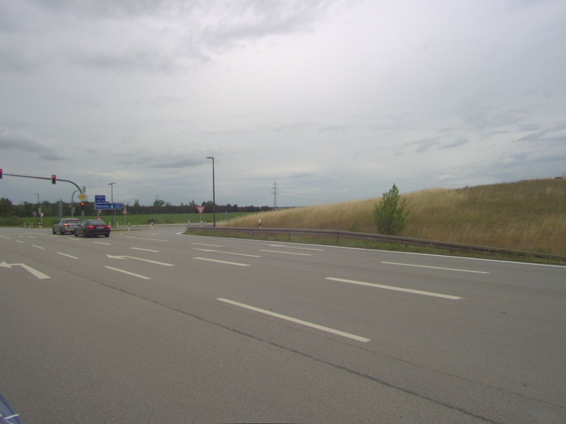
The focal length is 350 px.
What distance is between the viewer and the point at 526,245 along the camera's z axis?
16.1 metres

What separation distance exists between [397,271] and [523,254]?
19.6 ft

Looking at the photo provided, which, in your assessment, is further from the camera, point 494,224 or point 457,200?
point 457,200

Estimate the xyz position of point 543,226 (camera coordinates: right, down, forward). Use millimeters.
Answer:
(11847, 657, 16816)

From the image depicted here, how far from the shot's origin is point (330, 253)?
14839 millimetres

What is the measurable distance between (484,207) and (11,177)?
44035 millimetres

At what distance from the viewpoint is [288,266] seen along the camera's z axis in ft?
35.0

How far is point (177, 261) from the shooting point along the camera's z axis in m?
11.8

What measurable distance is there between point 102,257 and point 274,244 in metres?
9.88

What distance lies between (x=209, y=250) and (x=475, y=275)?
10.9 meters

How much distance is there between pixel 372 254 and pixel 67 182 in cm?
3815

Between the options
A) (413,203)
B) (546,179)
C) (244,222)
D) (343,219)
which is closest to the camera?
(343,219)

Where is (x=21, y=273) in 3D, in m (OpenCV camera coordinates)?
(-7.23, 1.65, 9.33)

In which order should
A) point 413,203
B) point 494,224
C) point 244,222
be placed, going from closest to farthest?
1. point 494,224
2. point 413,203
3. point 244,222

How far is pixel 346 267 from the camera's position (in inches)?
413

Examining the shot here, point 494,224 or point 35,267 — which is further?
point 494,224

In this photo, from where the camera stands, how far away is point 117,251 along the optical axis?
51.1 ft

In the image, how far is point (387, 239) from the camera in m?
16.7

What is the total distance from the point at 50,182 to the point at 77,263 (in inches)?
1302

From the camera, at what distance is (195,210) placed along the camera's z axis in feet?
144

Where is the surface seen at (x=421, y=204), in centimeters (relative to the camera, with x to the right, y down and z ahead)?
(1124, -58, 2949)

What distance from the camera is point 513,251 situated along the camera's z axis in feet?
42.3

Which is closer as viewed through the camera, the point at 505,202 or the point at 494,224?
the point at 494,224
